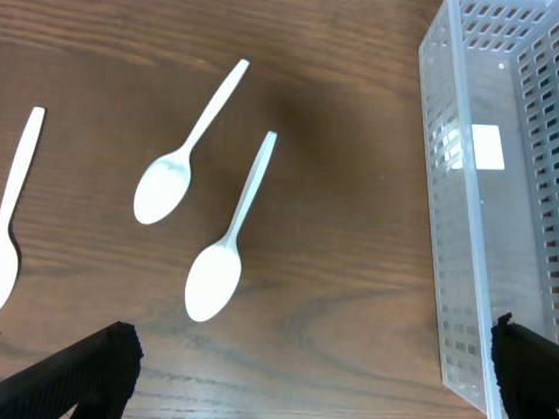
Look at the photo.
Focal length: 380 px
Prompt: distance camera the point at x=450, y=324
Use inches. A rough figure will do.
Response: Roughly 11in from the viewpoint.

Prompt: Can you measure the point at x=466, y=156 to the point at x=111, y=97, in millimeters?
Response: They're about 290mm apart.

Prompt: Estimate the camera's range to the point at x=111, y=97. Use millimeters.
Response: 334mm from the camera.

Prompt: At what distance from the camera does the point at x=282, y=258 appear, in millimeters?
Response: I'd estimate 314mm.

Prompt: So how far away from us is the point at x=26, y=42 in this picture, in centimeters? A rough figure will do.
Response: The point at x=26, y=42 sits about 34cm away.

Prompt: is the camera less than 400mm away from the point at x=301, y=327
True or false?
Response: true

